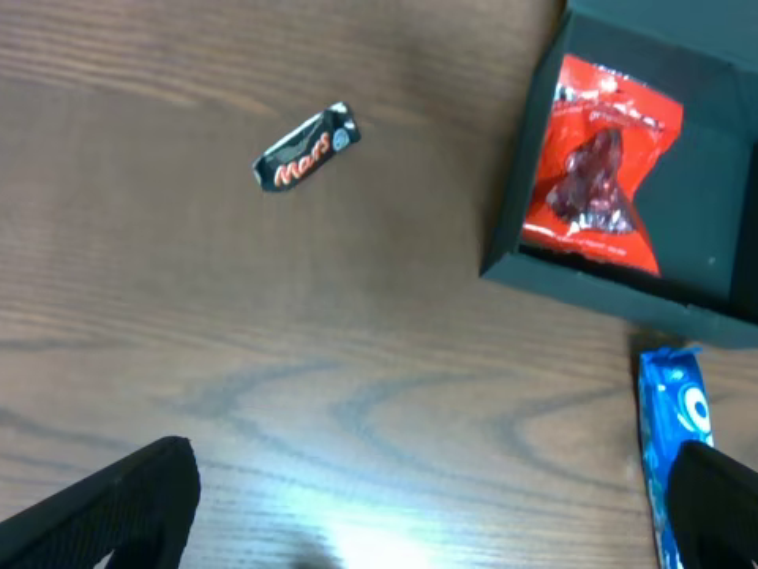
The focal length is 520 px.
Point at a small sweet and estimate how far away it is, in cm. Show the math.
Position in the image: (292, 158)
Edges: (260, 182), (352, 116)
Span in pixels = sqrt((352 - 260)**2 + (182 - 116)**2) = 113 px
True span ~ 8.3 cm
Distance from the camera = focal length * true span / span in pixels = 520 * 8.3 / 113 = 38.2 cm
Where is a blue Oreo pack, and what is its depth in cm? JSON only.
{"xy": [675, 424], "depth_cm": 34.5}
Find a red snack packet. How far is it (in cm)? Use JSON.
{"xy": [616, 120], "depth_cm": 36.7}
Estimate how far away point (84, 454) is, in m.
0.34
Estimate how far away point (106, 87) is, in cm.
37.8
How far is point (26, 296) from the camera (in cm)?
34.8
